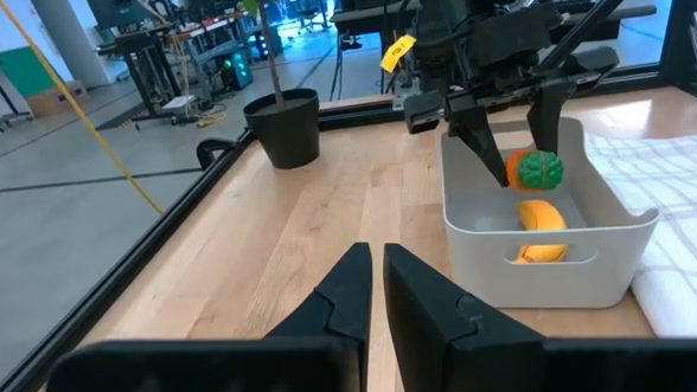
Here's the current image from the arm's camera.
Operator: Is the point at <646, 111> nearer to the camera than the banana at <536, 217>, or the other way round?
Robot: The banana at <536, 217>
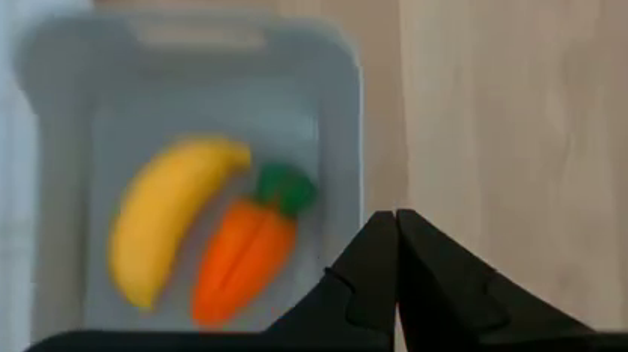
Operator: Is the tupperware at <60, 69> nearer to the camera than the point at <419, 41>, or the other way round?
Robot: The tupperware at <60, 69>
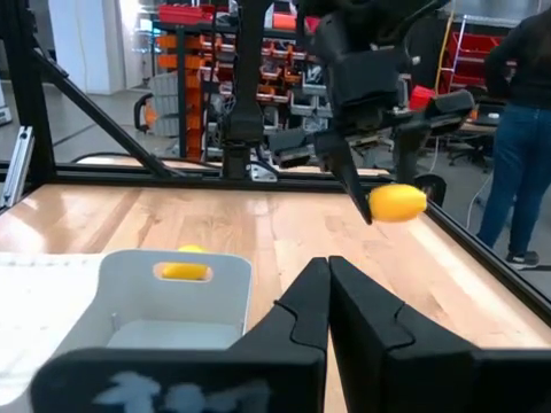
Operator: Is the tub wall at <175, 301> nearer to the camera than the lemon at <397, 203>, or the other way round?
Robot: The lemon
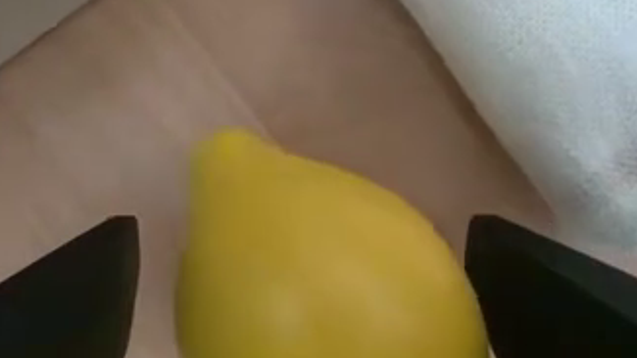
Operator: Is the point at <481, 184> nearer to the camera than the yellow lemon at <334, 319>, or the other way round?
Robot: The yellow lemon at <334, 319>
